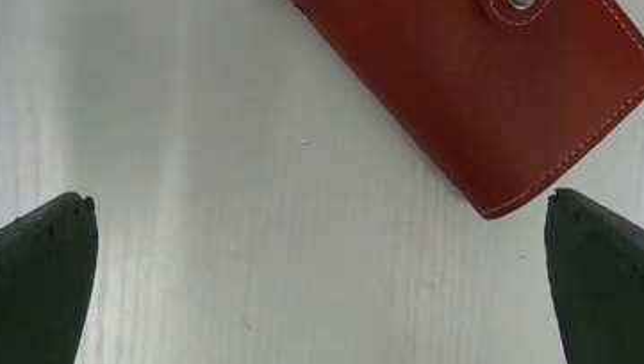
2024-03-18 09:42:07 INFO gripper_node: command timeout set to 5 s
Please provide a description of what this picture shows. A red-brown leather item with stitched edges and a metal snap lies on a pale, faintly grained surface, with two dark gripper fingers visible at the lower left and right edges.
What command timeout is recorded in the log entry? 5 s
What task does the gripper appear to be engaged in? Possibly approaching an item to grasp it.
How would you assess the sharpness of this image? The image is somewhat soft and lacks fine detail.
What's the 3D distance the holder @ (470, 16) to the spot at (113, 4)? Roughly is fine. 107 mm or so.
